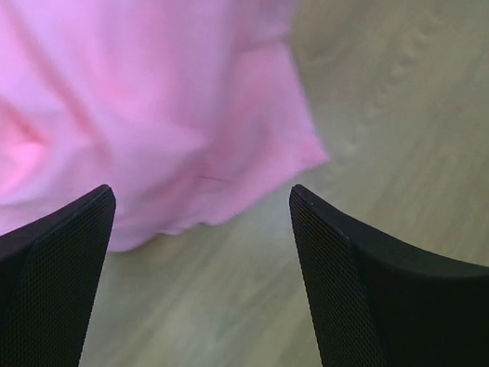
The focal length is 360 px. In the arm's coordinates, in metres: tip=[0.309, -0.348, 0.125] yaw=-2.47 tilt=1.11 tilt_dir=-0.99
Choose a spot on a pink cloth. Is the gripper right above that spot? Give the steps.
Pink cloth: at (116, 57)
Going straight down, the gripper lands at: (181, 203)
Error right in the picture ≈ -0.042 m
Error up in the picture ≈ 0.081 m
Picture right, in the arm's axes = (cos(yaw), sin(yaw)) = (cos(-2.47), sin(-2.47)) = (-0.783, -0.622)
Picture up, in the arm's axes = (-sin(yaw), cos(yaw)) = (0.622, -0.783)
Move = error right × picture right + error up × picture up = -0.042 × (-0.783, -0.622) + 0.081 × (0.622, -0.783) = (0.083, -0.037) m
New position = tip + move = (0.309, -0.348) + (0.083, -0.037) = (0.392, -0.385) m
Distance to move = √(0.083² + (-0.037)²) = 0.091 m
Lined up (within 0.02 m)? 0.091 ≥ 0.02, so no
